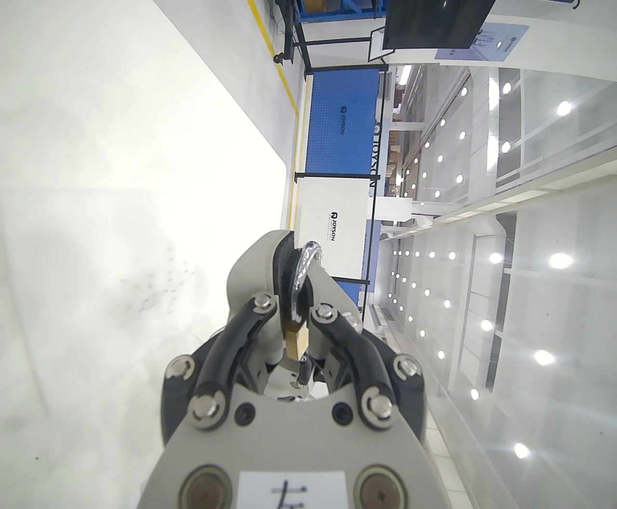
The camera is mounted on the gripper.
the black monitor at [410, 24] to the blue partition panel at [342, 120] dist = 1.297 m
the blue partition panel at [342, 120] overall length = 1.412 m
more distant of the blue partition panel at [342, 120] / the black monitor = the blue partition panel
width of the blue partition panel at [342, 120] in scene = 0.891 m
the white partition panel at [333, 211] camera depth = 3.178 m
